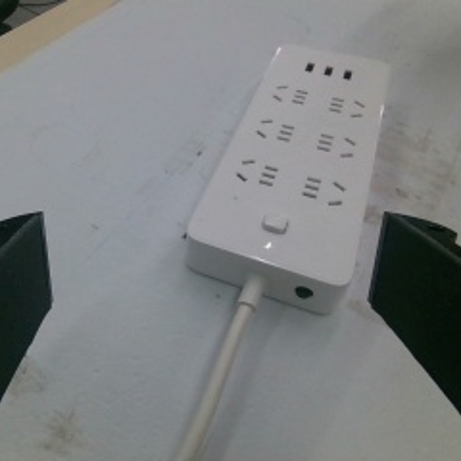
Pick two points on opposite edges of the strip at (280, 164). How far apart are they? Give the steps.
Physical span ≈ 8.4 cm
Edges: (229, 147), (367, 194)
Span in pixels = √((367 - 229)² + (194 - 147)²) = 146 px
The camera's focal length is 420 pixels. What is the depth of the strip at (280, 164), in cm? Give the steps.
Depth = focal length · physical span / span in pixels = 420 · 8.4 / 146 = 24.2 cm
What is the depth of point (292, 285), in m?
0.209
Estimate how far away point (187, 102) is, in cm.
33.8
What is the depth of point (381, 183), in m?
0.278
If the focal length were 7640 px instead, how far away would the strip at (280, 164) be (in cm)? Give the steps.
Depth = focal length · physical span / span in pixels = 7640 · 8.4 / 146 = 439.6 cm
